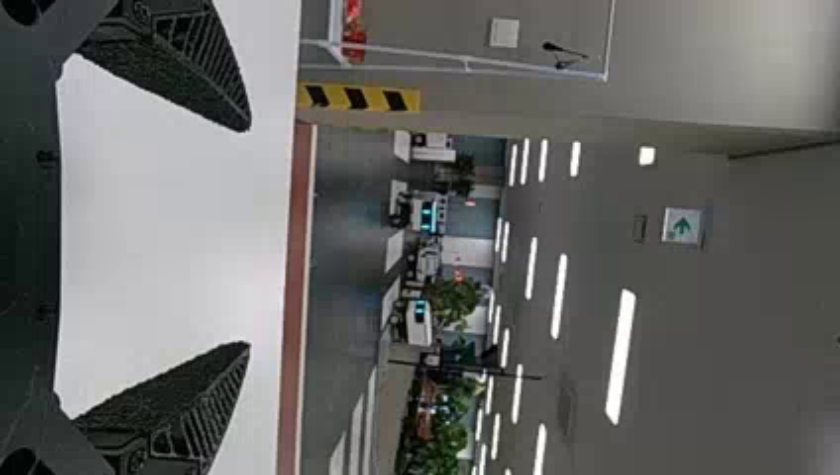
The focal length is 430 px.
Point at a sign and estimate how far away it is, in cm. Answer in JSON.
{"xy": [684, 218], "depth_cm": 282.2}
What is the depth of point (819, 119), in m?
1.842
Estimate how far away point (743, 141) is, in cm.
214.1
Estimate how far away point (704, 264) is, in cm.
283.4
